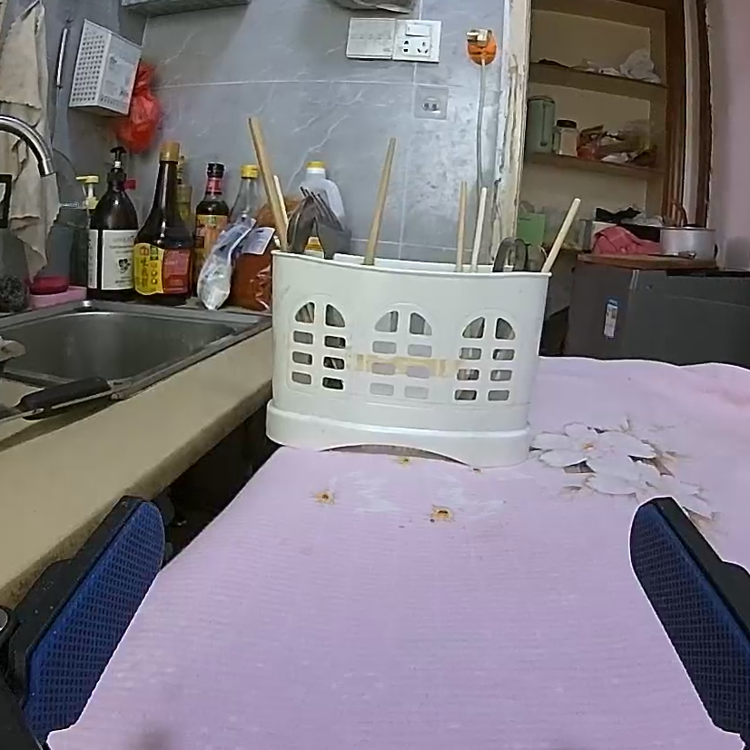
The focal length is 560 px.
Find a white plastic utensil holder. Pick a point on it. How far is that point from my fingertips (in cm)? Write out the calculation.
Where the fingertips would meet: at (390, 487), depth ≈ 13.1 cm
White plastic utensil holder: at (386, 354), depth ≈ 34.1 cm
Ahead = object depth − fingertip depth = 34.1 − 13.1 = 21.0 cm
Right of the fingertips ≈ -0.3 cm
Down from the fingertips ≈ -2.7 cm
Total distance = √(ahead² + right² + down²) = √(21.0² + (-0.3)² + (-2.7)²) = 21.2 cm
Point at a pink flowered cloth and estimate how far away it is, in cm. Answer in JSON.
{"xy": [400, 677], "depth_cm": 15.9}
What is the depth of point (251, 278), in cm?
85.7
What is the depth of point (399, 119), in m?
0.932
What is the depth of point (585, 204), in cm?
214.2
